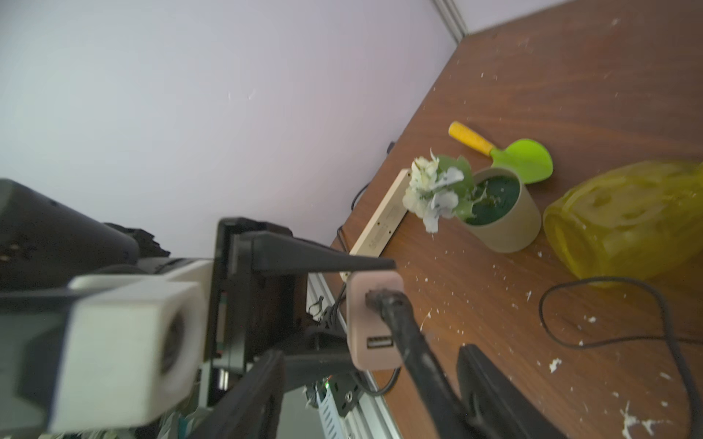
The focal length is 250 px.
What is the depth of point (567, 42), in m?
0.39
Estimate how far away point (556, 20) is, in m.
0.43
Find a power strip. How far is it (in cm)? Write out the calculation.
Pixel: (389, 214)
Edge pixels: (376, 209), (399, 224)
Size in pixels = sqrt((399 - 376)**2 + (224 - 209)**2) = 27 px
Physical size ~ 5.6 cm
Depth = focal length * physical size / size in pixels = 250 * 5.6 / 27 = 51.9 cm
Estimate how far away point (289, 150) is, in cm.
60.2
